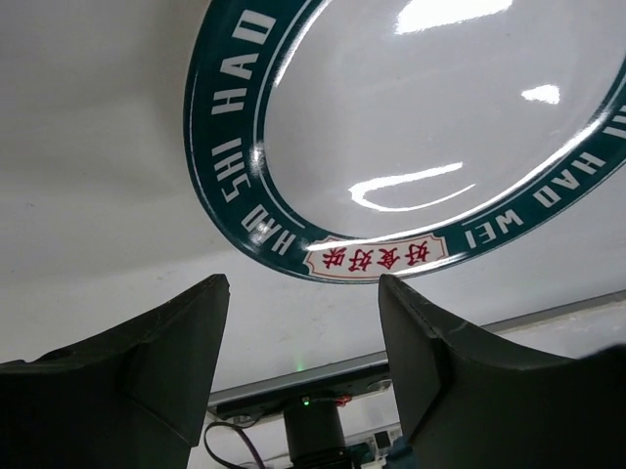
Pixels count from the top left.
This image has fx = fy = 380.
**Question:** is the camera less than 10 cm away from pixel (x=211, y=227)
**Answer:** No.

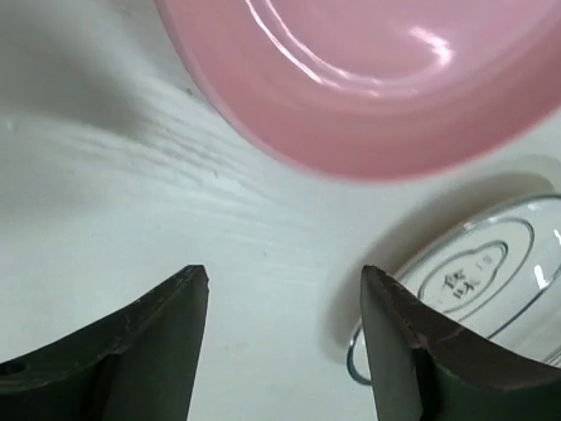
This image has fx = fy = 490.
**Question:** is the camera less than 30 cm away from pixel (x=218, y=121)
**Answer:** Yes.

